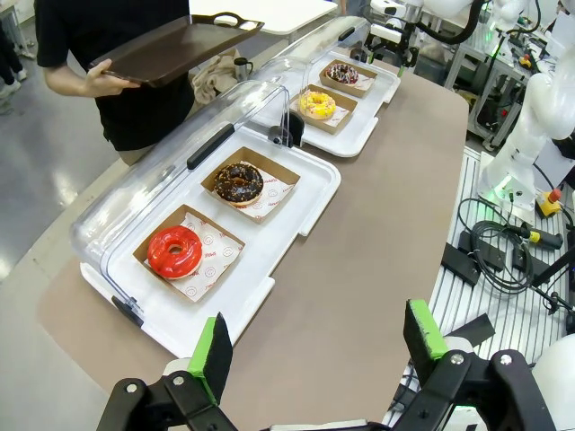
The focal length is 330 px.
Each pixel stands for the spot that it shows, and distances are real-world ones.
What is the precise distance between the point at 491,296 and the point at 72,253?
68.74 inches

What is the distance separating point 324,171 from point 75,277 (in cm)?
51.7

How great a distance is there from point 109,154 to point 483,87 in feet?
8.87

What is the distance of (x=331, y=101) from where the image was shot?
0.77m

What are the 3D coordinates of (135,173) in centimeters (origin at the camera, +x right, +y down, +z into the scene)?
(-19.9, -6.1, 39.3)

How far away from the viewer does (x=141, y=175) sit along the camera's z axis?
38.8 centimetres

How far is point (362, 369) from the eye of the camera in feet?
1.48

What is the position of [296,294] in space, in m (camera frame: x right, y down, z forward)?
(0.015, 0.120, 0.513)

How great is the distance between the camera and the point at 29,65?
2.44 m

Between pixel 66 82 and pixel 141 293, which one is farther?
pixel 66 82

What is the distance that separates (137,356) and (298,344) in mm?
249

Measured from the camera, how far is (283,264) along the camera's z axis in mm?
542

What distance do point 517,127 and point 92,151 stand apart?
2204mm

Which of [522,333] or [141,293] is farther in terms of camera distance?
[522,333]

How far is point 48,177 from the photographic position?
5.449 feet

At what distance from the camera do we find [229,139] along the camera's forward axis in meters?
0.70

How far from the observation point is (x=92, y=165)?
5.741 ft

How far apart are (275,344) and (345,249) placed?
0.21 meters

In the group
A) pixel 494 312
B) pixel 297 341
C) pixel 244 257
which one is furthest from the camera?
pixel 494 312

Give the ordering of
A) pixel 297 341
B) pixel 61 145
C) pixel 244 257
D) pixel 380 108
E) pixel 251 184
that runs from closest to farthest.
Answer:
pixel 297 341, pixel 244 257, pixel 251 184, pixel 380 108, pixel 61 145

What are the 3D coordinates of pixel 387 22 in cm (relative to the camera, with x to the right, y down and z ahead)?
(24.5, -48.0, 66.6)

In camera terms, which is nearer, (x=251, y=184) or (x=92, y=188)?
(x=251, y=184)

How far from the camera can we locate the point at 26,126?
6.294 feet
